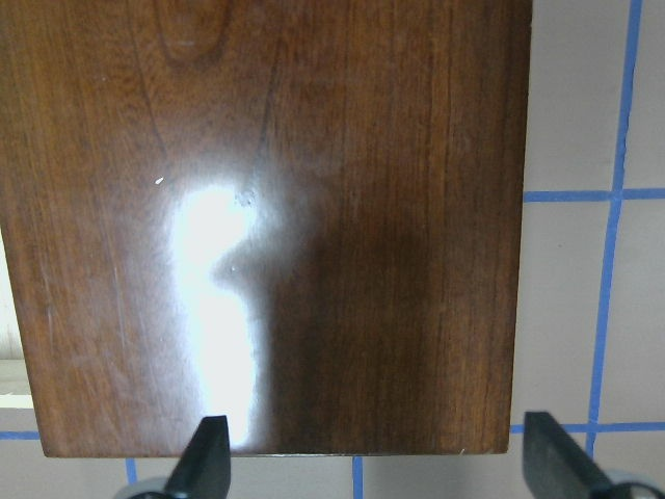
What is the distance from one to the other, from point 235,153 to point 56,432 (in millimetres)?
185

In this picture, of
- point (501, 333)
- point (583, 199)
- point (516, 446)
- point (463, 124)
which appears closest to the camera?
point (463, 124)

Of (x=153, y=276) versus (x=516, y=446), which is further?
(x=516, y=446)

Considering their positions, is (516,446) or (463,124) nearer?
(463,124)

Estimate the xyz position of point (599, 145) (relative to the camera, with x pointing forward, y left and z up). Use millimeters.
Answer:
(443, -236, 95)

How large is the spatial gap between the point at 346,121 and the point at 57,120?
13.6cm

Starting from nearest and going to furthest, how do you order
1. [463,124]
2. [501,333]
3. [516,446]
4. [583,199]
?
[463,124] → [501,333] → [583,199] → [516,446]

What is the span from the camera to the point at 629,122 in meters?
0.437

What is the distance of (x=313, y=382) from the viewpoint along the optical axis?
0.255 meters

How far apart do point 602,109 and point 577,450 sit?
0.402 metres

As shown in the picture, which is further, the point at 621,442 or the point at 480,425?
the point at 621,442

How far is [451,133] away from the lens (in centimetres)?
22.5

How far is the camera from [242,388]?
257 mm

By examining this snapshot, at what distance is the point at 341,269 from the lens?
24.0 cm

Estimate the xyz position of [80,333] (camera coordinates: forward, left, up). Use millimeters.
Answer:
(252, 135, -44)

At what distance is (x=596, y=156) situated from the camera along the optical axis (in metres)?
0.446

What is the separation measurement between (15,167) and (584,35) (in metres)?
0.435

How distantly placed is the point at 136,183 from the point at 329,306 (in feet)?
0.364

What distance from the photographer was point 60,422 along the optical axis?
0.867 feet

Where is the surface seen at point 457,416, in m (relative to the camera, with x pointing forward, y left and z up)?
(0.258, -0.062, -0.089)

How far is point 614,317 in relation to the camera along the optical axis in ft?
1.621

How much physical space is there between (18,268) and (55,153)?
0.063 m

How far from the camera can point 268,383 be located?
25.6 cm
